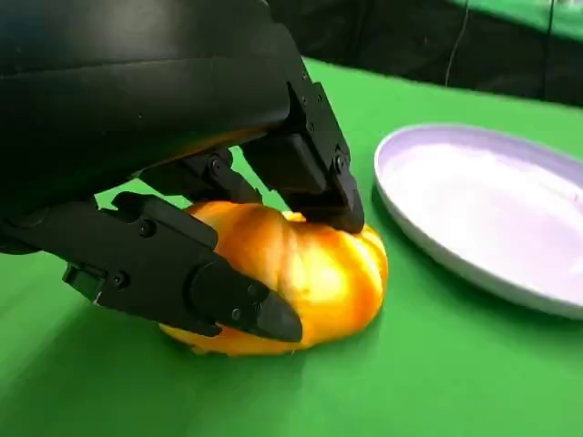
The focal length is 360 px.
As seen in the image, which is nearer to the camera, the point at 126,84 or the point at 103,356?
the point at 126,84

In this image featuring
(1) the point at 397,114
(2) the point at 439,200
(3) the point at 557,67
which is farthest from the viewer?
(3) the point at 557,67

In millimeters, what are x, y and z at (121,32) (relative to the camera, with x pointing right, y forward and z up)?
(-30, 61, 33)

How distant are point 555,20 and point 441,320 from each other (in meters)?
0.903

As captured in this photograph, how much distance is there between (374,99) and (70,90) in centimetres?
38.7

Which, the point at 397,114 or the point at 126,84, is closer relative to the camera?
the point at 126,84

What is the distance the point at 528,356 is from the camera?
161 mm

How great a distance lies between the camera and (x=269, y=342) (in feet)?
0.441

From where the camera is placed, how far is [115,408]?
0.123 meters

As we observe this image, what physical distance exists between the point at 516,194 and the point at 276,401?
235 millimetres

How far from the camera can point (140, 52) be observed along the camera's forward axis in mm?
64

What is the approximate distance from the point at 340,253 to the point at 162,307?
0.071 metres

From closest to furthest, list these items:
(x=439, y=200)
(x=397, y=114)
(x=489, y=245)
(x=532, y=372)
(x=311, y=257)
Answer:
(x=311, y=257)
(x=532, y=372)
(x=489, y=245)
(x=439, y=200)
(x=397, y=114)

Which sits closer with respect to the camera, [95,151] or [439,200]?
[95,151]

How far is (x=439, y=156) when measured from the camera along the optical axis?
0.289 metres

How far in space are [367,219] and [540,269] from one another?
0.102m

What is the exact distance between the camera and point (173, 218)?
91 mm

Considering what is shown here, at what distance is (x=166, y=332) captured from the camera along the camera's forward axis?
0.143 m

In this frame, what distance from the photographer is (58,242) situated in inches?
2.72

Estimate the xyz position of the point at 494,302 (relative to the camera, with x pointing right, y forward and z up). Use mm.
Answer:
(102, 184, -43)

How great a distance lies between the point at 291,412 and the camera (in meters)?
0.130

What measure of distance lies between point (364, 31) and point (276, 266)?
836mm

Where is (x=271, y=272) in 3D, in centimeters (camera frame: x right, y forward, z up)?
(-0.8, 12.1, -1.8)
